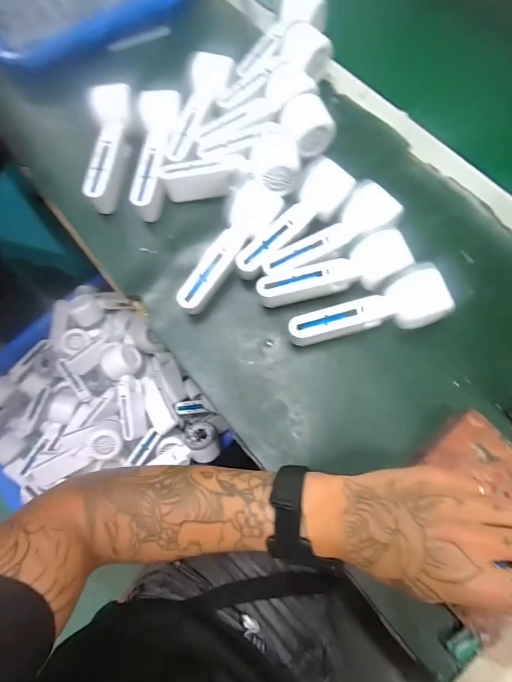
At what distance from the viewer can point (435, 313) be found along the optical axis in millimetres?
358

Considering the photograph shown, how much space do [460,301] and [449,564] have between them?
0.28 metres

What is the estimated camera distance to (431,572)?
0.728 feet

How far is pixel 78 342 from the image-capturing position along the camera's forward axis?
695 millimetres

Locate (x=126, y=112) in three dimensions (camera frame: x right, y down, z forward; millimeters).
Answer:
(-163, -288, 445)

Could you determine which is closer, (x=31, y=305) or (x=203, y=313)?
(x=203, y=313)

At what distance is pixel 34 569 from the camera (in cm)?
23.1

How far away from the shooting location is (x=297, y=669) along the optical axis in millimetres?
387

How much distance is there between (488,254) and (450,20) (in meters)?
0.54

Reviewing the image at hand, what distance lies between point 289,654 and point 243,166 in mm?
560

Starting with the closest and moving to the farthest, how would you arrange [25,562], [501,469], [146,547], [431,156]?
[25,562], [146,547], [501,469], [431,156]

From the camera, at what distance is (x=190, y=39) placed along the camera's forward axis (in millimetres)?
532

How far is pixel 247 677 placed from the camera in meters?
0.36

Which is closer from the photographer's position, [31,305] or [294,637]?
[294,637]

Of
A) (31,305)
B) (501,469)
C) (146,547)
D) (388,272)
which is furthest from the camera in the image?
(31,305)

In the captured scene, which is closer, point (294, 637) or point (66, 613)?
point (66, 613)

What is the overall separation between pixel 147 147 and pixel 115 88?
3.30 inches

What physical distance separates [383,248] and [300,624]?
0.45m

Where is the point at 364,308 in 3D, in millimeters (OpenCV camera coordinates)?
(112, -33, 362)

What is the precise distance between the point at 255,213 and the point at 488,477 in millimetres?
347

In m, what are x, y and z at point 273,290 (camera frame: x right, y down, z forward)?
(0.019, -0.054, 0.378)

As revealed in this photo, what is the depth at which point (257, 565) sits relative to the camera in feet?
1.49

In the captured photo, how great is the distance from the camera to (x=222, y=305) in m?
0.42
